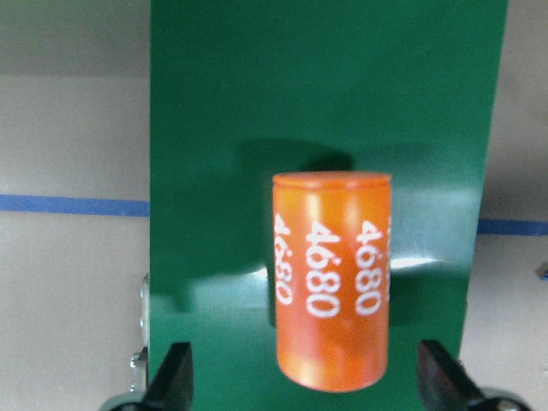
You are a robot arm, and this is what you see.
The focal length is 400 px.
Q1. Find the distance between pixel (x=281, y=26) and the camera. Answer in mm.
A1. around 162 millimeters

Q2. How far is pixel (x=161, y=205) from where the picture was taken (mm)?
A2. around 171 millimeters

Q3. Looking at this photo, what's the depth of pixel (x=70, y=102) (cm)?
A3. around 23.0 centimeters

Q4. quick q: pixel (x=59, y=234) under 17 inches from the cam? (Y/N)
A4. Y

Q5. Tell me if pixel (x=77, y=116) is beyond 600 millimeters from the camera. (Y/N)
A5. N

